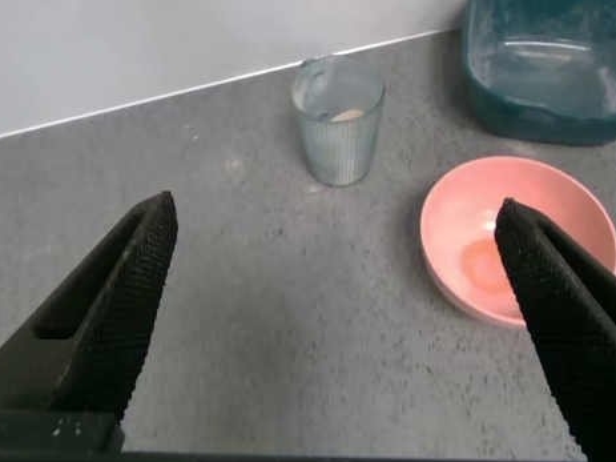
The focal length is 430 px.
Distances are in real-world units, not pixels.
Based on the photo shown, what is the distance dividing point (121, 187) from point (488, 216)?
391mm

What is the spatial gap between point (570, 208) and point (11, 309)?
0.531 meters

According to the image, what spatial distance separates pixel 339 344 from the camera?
0.380 metres

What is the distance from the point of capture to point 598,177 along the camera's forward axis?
1.426 feet

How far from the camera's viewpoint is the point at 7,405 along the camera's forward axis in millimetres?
62

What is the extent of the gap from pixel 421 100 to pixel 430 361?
29.9 centimetres

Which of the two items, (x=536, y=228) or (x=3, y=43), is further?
(x=3, y=43)

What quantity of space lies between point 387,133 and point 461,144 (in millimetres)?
80

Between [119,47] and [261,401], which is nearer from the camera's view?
[261,401]

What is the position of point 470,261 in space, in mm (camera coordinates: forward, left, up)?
(398, -149, -28)

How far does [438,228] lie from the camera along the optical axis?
38.1 cm

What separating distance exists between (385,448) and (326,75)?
0.333 m

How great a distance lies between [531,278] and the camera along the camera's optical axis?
103 millimetres

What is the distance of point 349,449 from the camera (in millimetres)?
340

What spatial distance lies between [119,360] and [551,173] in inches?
14.84

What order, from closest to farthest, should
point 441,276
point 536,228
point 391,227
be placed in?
1. point 536,228
2. point 441,276
3. point 391,227

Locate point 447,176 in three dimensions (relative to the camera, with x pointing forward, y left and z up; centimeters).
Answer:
(36.6, -11.8, 4.6)

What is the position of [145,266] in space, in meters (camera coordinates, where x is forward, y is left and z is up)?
(0.098, 0.038, -0.008)

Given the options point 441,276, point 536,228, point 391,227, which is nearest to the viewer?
point 536,228

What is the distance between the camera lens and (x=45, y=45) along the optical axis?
0.458 metres

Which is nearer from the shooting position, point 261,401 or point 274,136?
point 261,401

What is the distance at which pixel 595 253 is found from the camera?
0.340m

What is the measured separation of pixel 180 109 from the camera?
53.4 centimetres
